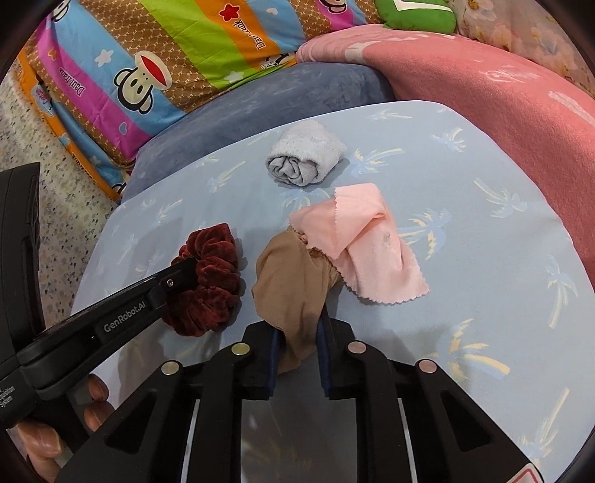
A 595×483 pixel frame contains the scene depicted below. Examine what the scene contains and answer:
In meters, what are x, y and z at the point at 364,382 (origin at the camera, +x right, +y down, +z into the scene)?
(0.021, 0.042, 0.063)

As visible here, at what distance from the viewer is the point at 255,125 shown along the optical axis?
0.414m

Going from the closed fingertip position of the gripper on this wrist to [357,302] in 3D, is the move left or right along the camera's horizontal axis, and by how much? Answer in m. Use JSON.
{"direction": "right", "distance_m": 0.032}

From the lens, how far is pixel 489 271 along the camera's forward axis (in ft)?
0.339

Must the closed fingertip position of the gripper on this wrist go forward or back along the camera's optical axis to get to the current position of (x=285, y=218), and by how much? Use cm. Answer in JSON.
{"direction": "forward", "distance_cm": 4.9}

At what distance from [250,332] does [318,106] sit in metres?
0.489

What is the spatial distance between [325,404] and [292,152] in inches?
6.56

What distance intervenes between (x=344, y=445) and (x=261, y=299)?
8.6 centimetres

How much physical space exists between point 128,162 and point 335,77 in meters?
0.730

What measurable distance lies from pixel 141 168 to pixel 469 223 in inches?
24.32

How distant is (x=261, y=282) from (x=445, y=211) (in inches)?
5.10

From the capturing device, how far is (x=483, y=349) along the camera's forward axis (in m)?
0.083

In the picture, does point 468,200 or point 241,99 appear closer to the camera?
point 468,200

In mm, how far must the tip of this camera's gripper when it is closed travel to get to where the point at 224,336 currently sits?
53

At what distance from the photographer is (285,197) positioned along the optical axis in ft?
0.628

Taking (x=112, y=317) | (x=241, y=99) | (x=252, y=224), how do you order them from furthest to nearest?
(x=241, y=99), (x=252, y=224), (x=112, y=317)

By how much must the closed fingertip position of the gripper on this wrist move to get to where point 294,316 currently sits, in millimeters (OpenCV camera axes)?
(-3, -8, -33)

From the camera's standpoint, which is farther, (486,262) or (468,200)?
(468,200)

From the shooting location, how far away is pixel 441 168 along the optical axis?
15.8cm

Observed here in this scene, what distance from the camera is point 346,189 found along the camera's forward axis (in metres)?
0.151

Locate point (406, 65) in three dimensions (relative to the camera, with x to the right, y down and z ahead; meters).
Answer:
(0.213, -0.367, 0.308)

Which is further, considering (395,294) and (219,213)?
(219,213)

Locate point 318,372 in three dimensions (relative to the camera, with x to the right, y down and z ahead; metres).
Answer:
(0.010, 0.064, 0.109)

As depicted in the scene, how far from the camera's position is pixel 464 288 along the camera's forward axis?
10.5 centimetres

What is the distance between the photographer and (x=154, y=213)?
0.273 m

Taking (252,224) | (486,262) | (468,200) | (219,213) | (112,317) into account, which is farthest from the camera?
(219,213)

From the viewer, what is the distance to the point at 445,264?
0.117 metres
